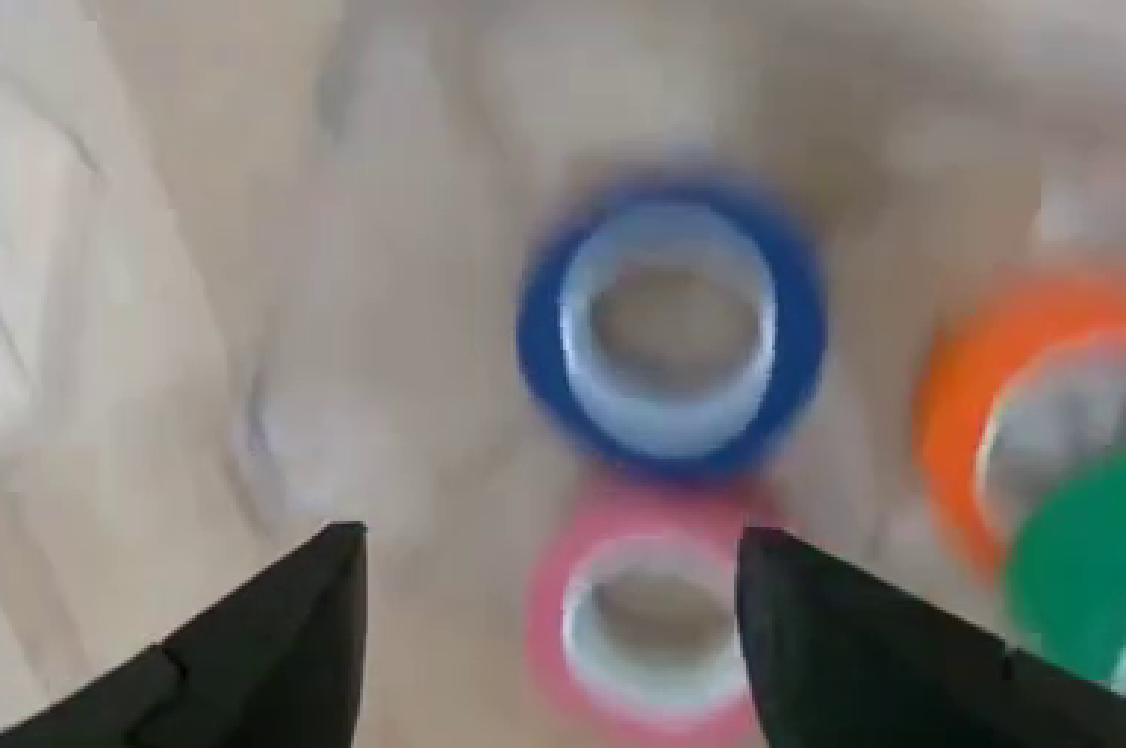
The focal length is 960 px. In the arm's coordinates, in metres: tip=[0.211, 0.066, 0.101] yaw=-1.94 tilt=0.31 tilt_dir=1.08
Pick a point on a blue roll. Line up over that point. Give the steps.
Blue roll: at (700, 222)
Spot straight below the gripper: (677, 332)
Error right in the picture ≈ 0.006 m
Error up in the picture ≈ 0.028 m
Picture right, in the arm's axes = (cos(yaw), sin(yaw)) = (cos(-1.94), sin(-1.94)) = (-0.361, -0.933)
Picture up, in the arm's axes = (-sin(yaw), cos(yaw)) = (0.933, -0.361)
Move = error right · picture right + error up · picture up = 0.006 · (-0.361, -0.933) + 0.028 · (0.933, -0.361) = (0.024, -0.016) m
Goal = tip + move = (0.211, 0.066) + (0.024, -0.016) = (0.235, 0.050) m
Length of the move = √(0.024² + (-0.016)²) = 0.029 m
Lined up to begin with (within 0.02 m)? 0.029 ≥ 0.02, so no
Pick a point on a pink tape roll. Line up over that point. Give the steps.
Pink tape roll: at (655, 531)
Spot straight below the gripper: (677, 332)
Error right in the picture ≈ 0.000 m
Error up in the picture ≈ -0.043 m
Picture right, in the arm's axes = (cos(yaw), sin(yaw)) = (cos(-1.94), sin(-1.94)) = (-0.361, -0.933)
Picture up, in the arm's axes = (-sin(yaw), cos(yaw)) = (0.933, -0.361)
Move = error right · picture right + error up · picture up = 0.000 · (-0.361, -0.933) + (-0.043) · (0.933, -0.361) = (-0.040, 0.016) m
Goal = tip + move = (0.211, 0.066) + (-0.040, 0.016) = (0.171, 0.082) m
Length of the move = √((-0.040)² + 0.016²) = 0.043 m
Lined up to begin with (within 0.02 m)? 0.043 ≥ 0.02, so no
